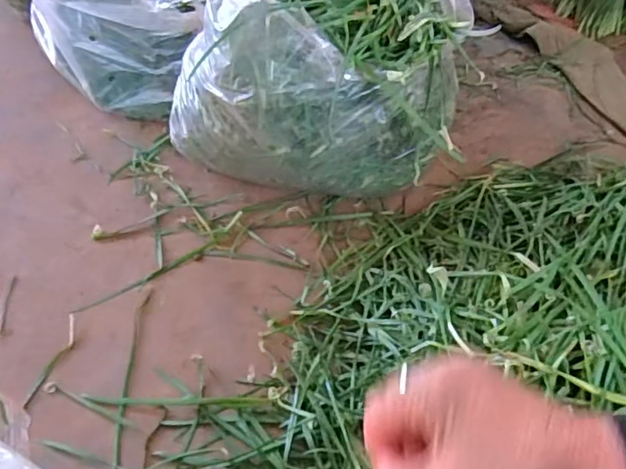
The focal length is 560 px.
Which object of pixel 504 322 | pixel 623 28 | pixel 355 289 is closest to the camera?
pixel 504 322

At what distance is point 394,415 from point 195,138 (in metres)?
0.88

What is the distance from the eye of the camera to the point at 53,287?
0.99 meters

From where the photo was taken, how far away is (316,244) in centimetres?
105.6

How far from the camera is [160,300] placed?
967 millimetres

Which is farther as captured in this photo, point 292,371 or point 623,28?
point 623,28

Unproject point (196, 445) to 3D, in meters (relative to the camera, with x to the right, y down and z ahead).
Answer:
(-0.164, 0.302, 0.805)

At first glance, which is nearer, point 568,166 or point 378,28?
point 378,28

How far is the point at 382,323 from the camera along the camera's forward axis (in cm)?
88.3

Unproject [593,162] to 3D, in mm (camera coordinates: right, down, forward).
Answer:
(619, -158, 1196)

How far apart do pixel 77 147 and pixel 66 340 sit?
0.49 meters

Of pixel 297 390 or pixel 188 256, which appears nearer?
pixel 297 390

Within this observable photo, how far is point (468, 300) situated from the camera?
811 mm

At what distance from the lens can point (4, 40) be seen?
153.5cm

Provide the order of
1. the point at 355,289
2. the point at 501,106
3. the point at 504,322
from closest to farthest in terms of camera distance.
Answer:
the point at 504,322, the point at 355,289, the point at 501,106

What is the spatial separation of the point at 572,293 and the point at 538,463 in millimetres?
587

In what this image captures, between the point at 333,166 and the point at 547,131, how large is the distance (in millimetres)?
593

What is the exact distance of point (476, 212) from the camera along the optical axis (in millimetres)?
1036

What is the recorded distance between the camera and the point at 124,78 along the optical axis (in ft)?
4.19

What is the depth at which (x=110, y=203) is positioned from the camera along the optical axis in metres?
1.12

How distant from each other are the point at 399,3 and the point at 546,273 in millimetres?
472

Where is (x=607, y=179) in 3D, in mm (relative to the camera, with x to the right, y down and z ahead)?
(506, -94, 929)

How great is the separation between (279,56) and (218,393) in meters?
0.54
